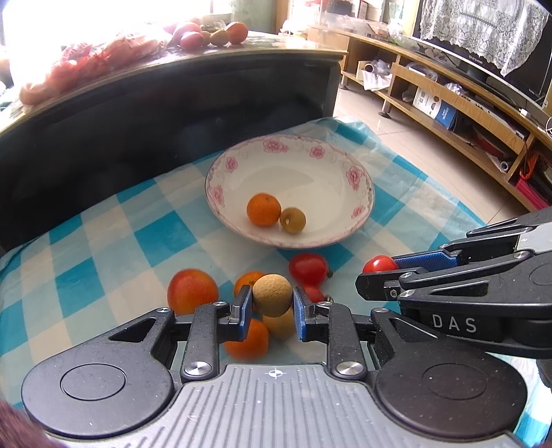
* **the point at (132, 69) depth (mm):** 214
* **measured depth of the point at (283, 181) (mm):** 310
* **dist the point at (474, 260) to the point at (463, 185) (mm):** 1004
